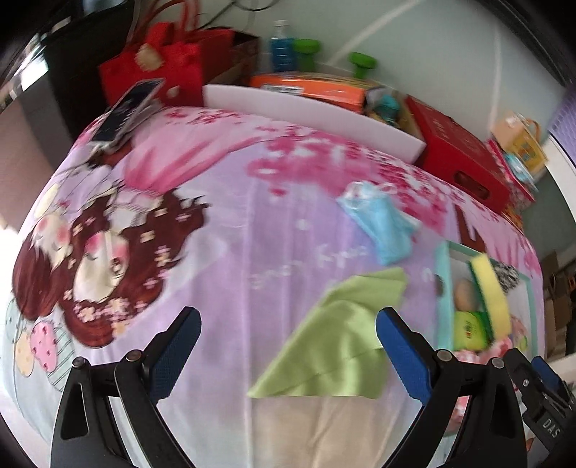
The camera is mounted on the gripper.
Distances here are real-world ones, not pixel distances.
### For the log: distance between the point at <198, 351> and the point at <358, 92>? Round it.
40 cm

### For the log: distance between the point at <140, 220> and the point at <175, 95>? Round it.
30 cm

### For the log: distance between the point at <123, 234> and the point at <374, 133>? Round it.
39 cm

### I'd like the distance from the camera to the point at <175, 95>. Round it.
32 cm

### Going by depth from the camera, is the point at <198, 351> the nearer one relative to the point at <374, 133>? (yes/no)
yes

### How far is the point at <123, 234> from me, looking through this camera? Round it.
19 cm

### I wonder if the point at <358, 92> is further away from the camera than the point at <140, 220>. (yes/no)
yes

